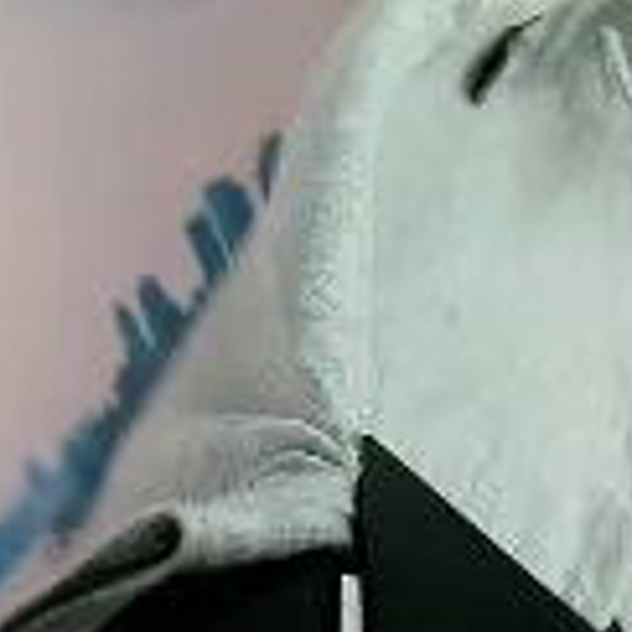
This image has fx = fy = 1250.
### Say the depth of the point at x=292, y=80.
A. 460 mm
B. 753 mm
A

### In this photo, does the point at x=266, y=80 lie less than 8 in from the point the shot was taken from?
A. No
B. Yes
A

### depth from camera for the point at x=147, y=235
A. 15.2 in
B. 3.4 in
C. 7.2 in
A

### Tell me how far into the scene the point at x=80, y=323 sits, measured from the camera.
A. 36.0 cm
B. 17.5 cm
A

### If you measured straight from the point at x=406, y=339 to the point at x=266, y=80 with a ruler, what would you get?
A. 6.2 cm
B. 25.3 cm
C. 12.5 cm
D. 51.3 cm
C

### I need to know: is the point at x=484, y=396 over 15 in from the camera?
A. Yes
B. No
A

